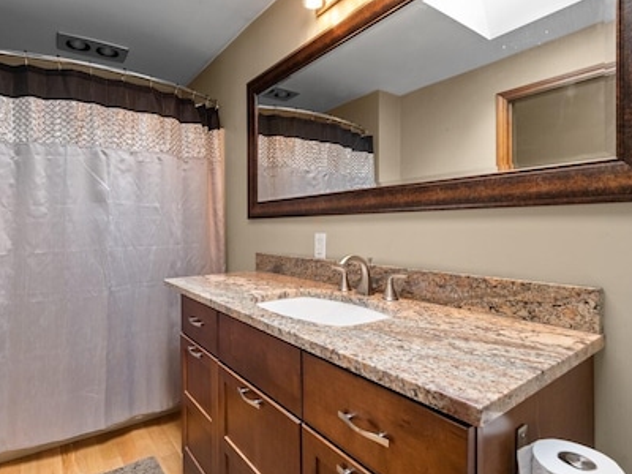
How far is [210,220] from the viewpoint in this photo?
2.22 metres

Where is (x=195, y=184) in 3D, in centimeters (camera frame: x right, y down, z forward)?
(-75, -31, 214)

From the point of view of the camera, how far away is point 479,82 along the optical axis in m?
1.18

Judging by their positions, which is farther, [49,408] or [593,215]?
[49,408]

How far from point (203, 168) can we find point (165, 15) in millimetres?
798

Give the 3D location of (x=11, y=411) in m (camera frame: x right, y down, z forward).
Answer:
(-1.46, 0.83, 1.50)

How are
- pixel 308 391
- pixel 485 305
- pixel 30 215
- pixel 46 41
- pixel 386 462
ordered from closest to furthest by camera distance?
pixel 386 462
pixel 308 391
pixel 485 305
pixel 30 215
pixel 46 41

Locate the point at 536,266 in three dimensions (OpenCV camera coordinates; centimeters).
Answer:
(54, 8, 102)

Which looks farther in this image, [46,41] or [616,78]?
[46,41]

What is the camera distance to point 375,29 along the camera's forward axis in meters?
1.43

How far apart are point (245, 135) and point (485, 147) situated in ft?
4.39

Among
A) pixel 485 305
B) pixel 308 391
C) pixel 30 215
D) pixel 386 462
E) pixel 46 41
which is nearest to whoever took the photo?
pixel 386 462

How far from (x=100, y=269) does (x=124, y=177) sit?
0.50 m

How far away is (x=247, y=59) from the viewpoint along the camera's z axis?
2067 mm

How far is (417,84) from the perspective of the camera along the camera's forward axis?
1331 mm

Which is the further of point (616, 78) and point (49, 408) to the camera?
point (49, 408)

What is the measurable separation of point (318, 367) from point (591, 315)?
63 cm

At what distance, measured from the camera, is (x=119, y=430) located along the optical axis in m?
1.91

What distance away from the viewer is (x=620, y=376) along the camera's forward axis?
90 cm

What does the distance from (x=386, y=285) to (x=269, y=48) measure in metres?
1.37

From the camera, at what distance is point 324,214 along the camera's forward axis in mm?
1630

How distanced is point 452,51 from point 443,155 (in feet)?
1.04

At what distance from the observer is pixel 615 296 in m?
0.91
